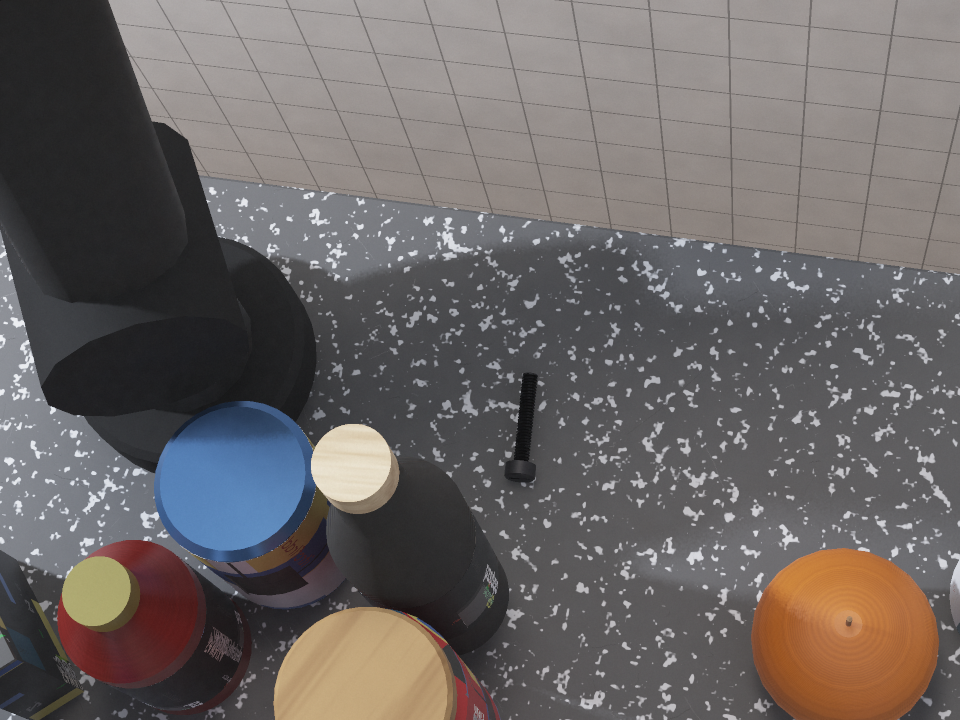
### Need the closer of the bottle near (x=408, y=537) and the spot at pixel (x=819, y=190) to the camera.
bottle near (x=408, y=537)

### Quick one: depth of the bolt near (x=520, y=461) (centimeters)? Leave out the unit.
88.0

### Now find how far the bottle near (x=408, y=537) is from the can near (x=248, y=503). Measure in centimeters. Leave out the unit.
10.8

